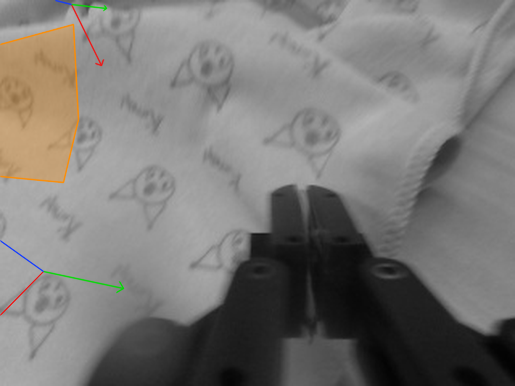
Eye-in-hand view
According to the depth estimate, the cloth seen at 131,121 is 16.9 cm from the camera.
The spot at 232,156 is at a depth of 14.5 cm.
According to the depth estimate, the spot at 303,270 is 7.8 cm from the camera.
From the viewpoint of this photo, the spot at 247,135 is 14.6 cm away.
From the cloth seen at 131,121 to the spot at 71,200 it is 4.5 cm.
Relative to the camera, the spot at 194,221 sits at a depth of 13.5 cm.
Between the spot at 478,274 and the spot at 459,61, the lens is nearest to the spot at 478,274.
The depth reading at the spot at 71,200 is 15.4 cm.
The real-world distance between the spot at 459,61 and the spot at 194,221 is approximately 12.7 cm.
